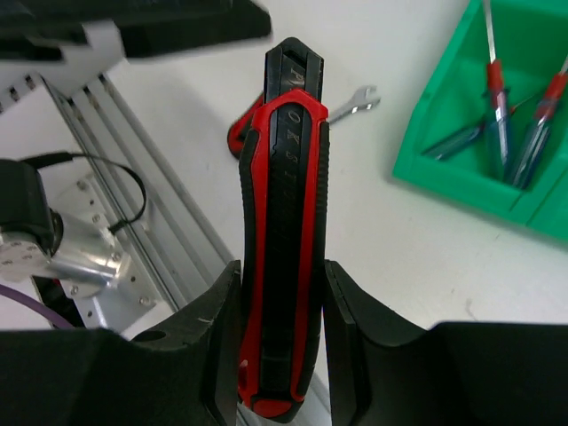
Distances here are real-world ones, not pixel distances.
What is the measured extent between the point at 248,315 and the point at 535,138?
294 millimetres

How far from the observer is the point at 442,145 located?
341 millimetres

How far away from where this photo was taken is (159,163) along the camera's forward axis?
430 mm

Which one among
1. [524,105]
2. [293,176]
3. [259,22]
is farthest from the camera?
[524,105]

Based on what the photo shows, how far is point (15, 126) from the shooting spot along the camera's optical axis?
0.495 metres

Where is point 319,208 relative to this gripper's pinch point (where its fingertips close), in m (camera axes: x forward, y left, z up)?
(-0.020, -0.013, 0.026)

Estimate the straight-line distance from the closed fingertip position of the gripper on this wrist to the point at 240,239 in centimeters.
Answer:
22.9

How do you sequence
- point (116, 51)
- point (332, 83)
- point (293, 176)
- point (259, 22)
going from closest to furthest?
point (293, 176)
point (259, 22)
point (332, 83)
point (116, 51)

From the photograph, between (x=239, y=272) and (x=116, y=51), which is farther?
(x=116, y=51)

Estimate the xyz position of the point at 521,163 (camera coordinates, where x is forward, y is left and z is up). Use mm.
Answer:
(296, -200, 44)

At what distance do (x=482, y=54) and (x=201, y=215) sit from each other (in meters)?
0.343

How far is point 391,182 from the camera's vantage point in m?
0.355

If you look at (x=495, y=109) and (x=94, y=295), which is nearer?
(x=495, y=109)

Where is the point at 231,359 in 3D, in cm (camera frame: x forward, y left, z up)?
(10.2, 1.7, -4.2)

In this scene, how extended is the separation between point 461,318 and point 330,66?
12.19 inches

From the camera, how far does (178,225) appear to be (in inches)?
15.67

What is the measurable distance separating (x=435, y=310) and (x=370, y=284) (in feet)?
0.197

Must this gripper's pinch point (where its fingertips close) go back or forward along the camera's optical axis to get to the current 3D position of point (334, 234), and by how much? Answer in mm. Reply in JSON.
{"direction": "forward", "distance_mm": 203}

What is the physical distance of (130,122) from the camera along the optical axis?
464 mm

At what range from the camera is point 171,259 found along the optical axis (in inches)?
15.22

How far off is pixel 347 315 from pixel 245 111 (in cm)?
37.5

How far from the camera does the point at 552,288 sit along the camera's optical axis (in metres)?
0.295

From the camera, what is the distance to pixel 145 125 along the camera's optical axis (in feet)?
1.489

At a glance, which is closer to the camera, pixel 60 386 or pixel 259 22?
pixel 60 386

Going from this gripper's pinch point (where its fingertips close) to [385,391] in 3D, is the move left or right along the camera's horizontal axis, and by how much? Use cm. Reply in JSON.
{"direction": "right", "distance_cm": 1.8}

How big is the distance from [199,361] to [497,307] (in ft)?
1.018

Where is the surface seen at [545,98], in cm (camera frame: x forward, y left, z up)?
(29.0, -21.6, 9.9)
